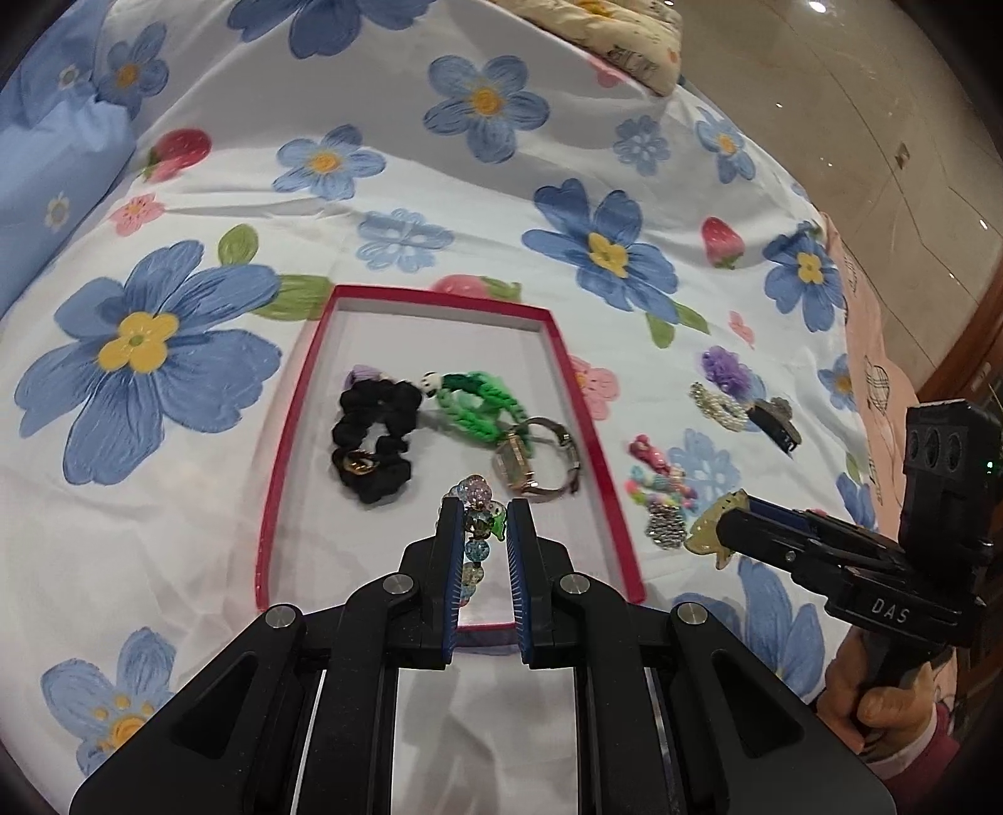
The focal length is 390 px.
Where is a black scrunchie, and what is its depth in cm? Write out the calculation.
Location: (367, 403)
Edge pixels: (332, 434), (408, 446)
Size in pixels = √((408 - 332)² + (446 - 434)²) = 77 px
True size ≈ 5.0 cm
Distance from the camera = focal length · true size / size in pixels = 390 · 5.0 / 77 = 25.3 cm
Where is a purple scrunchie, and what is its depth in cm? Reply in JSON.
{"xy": [722, 369], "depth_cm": 43.5}
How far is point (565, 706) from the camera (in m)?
0.151
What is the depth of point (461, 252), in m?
0.423
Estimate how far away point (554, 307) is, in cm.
40.7
